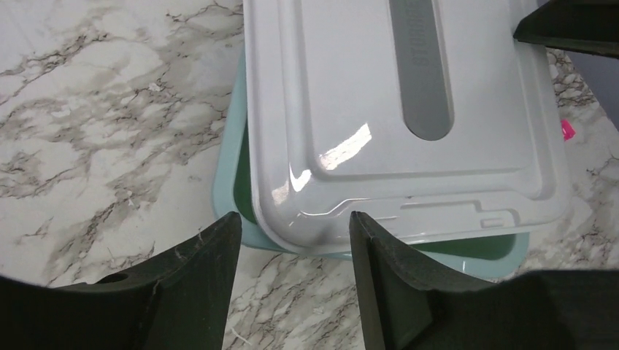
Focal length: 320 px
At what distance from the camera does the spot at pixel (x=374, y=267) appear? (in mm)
96 mm
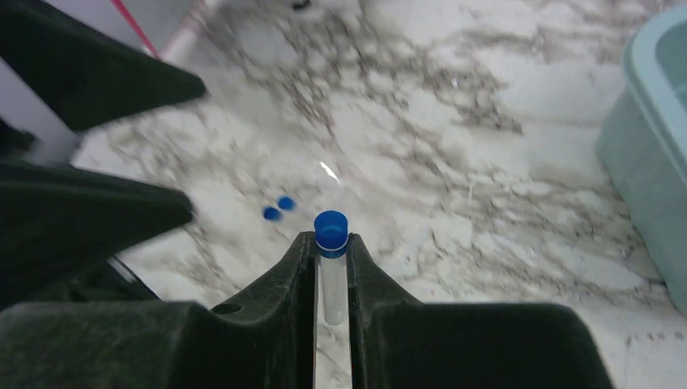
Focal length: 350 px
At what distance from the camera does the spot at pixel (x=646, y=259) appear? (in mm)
297 mm
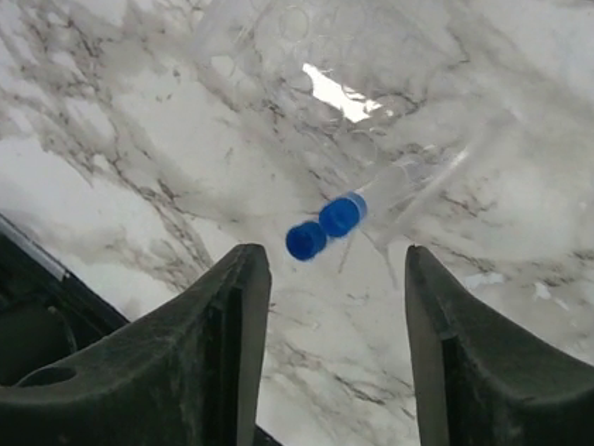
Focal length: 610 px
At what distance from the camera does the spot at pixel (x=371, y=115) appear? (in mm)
286 mm
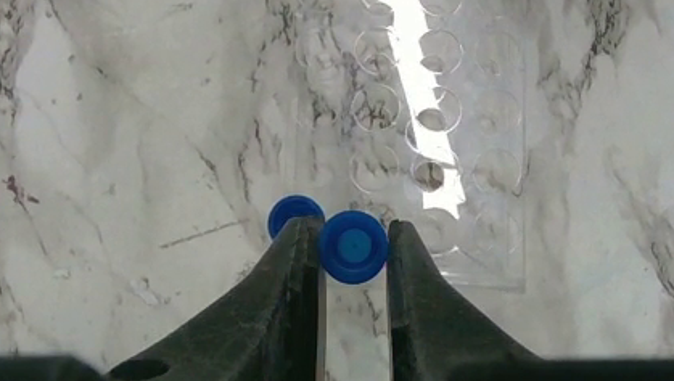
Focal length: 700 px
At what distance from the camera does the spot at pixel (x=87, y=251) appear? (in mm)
253 mm
